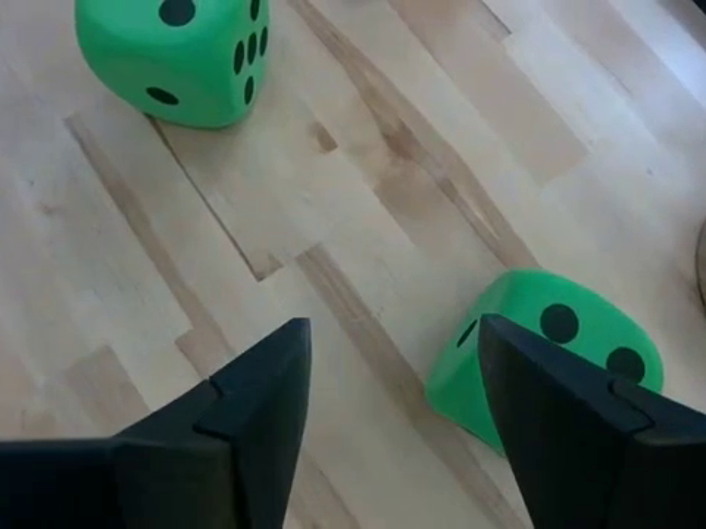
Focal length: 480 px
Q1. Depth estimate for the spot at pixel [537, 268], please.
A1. 11.4in

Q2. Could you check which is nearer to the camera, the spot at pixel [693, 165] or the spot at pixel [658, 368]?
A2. The spot at pixel [658, 368]

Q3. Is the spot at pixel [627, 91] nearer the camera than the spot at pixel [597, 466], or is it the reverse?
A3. The spot at pixel [597, 466]

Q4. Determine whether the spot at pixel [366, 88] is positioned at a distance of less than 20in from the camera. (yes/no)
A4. Yes

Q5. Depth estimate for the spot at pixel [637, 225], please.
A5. 11.7in

